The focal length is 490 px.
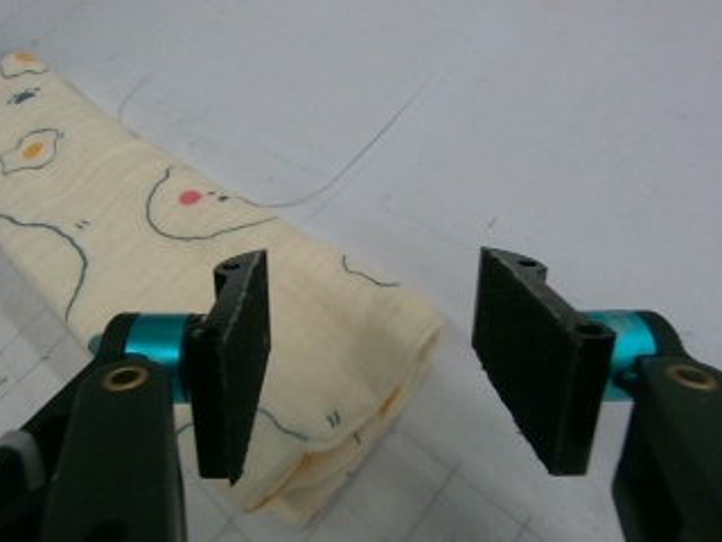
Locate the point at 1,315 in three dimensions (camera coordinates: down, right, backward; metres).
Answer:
(0.018, -0.146, -0.187)

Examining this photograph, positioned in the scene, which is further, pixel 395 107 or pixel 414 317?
pixel 395 107

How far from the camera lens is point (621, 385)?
75 millimetres

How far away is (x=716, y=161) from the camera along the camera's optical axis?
16.0 centimetres

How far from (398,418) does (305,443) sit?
0.04 m

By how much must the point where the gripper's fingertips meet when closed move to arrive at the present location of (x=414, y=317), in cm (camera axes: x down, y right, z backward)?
(0.5, 1.4, -1.4)

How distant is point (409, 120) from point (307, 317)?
0.331 ft

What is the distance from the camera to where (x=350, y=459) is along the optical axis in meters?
0.13

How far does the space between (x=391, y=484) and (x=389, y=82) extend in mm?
160

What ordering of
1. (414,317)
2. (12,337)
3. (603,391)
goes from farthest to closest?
(12,337) > (414,317) > (603,391)

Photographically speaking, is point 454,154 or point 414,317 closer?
point 414,317

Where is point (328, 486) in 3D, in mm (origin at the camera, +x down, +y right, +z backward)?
(55, -9, -125)

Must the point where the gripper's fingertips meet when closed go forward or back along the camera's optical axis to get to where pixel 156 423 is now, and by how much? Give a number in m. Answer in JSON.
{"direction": "back", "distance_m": 0.054}

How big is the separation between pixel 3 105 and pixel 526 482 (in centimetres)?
28.4

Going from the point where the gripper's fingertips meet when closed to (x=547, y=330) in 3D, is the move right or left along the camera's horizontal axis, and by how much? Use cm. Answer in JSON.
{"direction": "right", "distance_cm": 2.8}

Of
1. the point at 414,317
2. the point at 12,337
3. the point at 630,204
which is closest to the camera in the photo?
the point at 414,317

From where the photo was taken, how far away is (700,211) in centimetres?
15.2

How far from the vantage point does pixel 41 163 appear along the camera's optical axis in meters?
0.20

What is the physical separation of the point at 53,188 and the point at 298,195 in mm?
99

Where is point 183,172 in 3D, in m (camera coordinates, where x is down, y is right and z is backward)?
(-0.037, -0.067, -0.181)

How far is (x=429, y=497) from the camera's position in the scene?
4.90 inches

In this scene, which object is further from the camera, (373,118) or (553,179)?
(373,118)

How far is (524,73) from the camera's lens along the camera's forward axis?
0.651 ft

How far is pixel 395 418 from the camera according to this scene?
13.7cm

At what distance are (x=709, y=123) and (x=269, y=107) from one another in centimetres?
16.6

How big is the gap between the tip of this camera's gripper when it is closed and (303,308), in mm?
30

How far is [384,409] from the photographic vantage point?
12.9 centimetres
